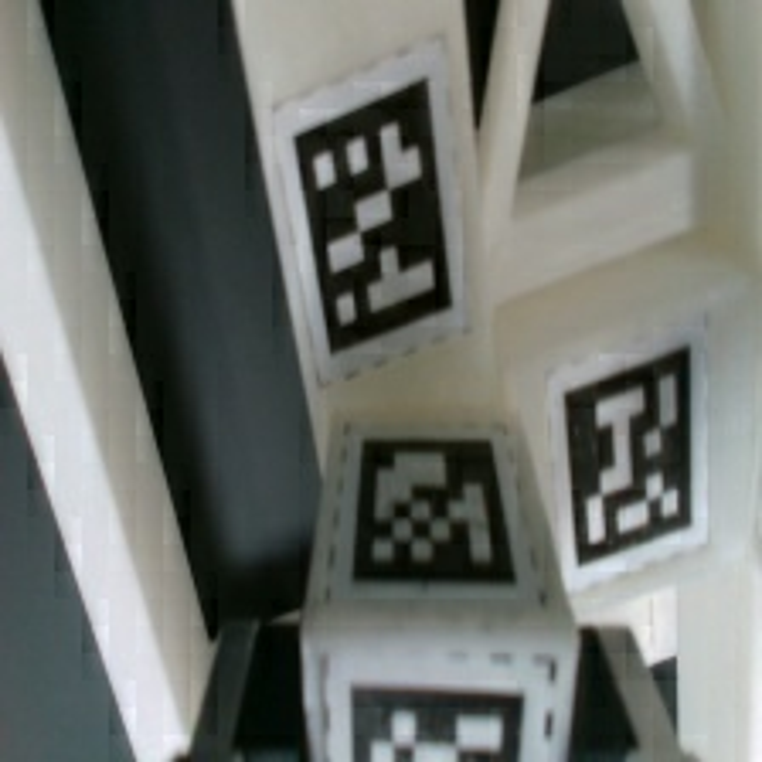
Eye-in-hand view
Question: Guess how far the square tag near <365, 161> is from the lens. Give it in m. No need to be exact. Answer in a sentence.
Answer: The square tag near <365, 161> sits 0.08 m from the camera.

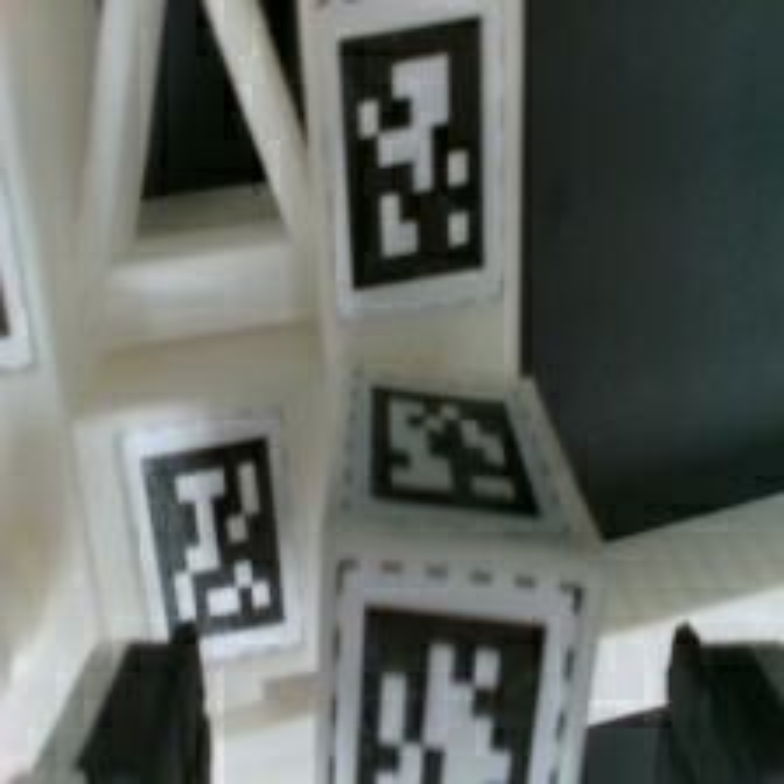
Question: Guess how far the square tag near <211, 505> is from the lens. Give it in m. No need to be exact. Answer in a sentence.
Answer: The square tag near <211, 505> sits 0.09 m from the camera.

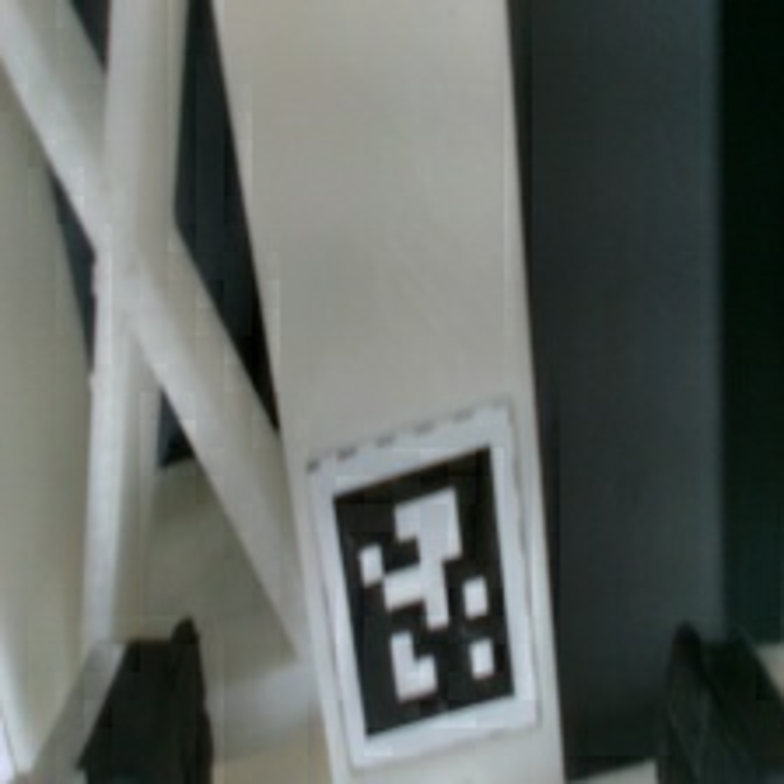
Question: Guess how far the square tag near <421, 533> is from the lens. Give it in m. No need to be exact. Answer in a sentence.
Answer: The square tag near <421, 533> sits 0.07 m from the camera.

